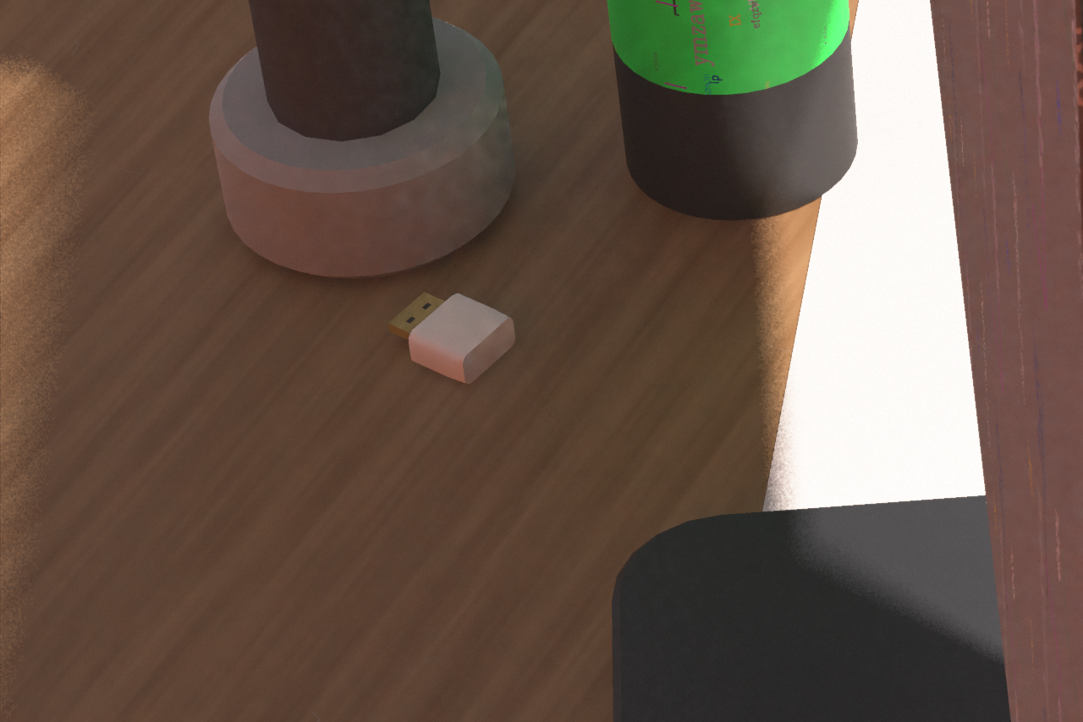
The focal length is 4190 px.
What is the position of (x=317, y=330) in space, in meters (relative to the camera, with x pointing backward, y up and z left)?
(-1.045, 0.008, 0.056)

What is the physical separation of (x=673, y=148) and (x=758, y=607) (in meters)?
0.157

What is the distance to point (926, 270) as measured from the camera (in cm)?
103.7

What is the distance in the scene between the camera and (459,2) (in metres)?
1.144

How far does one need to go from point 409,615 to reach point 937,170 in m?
0.198

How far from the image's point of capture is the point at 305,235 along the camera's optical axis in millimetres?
1048

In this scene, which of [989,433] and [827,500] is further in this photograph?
[827,500]

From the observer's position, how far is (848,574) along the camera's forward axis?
3.097 feet

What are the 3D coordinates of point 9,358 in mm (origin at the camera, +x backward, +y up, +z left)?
(-1049, 1, 133)

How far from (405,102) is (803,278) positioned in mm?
108

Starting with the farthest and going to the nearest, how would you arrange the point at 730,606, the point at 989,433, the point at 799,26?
the point at 799,26 → the point at 730,606 → the point at 989,433

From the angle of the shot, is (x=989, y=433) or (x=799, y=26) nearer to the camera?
(x=989, y=433)

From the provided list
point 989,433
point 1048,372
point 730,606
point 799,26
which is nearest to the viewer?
point 1048,372

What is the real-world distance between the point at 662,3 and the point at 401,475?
13.2 cm

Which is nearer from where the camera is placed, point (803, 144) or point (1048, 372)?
point (1048, 372)

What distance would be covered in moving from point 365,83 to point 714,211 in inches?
3.76

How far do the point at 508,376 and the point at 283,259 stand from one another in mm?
72

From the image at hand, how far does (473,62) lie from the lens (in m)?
1.064

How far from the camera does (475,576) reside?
3.188 feet

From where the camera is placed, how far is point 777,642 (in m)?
0.930

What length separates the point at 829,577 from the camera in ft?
3.097

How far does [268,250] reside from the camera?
41.71 inches

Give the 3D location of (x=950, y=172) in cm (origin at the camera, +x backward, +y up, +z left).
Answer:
(-84.0, 3.8, -8.2)
